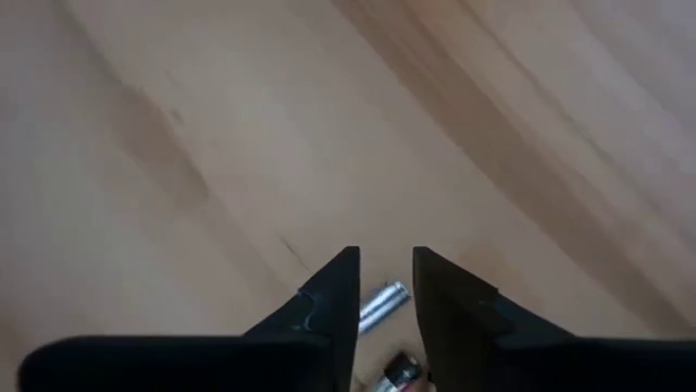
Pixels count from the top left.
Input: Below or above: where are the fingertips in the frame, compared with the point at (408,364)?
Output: The fingertips appear above the point at (408,364) in the frame.
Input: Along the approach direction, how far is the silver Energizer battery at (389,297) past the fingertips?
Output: Still 4.5 centimetres.
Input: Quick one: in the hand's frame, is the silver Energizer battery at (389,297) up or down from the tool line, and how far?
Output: Go 4.7 centimetres down.
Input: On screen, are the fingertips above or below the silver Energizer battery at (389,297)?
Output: In the picture, the fingertips are above the silver Energizer battery at (389,297).
